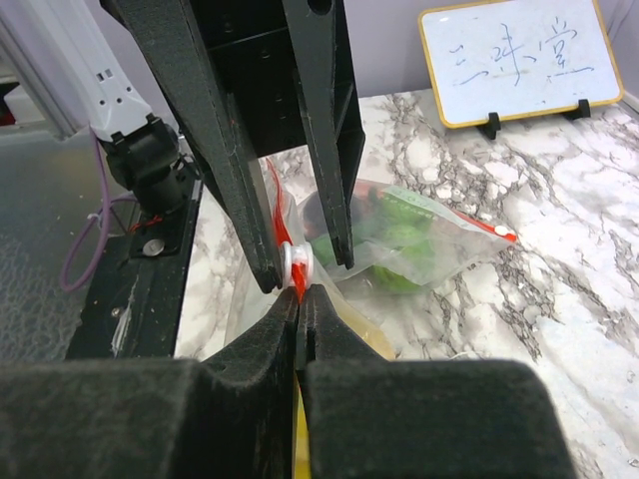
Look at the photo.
depth of the point at (127, 240)
(Unit: cm) Number only.
=> 55.6
Please compute the straight-line distance between the point at (205, 319) and the point at (175, 236). (Unit: cm) Number only.
=> 14.8
At what distance from the camera does the point at (205, 319) appear? (Unit: cm) Number only.
=> 46.0
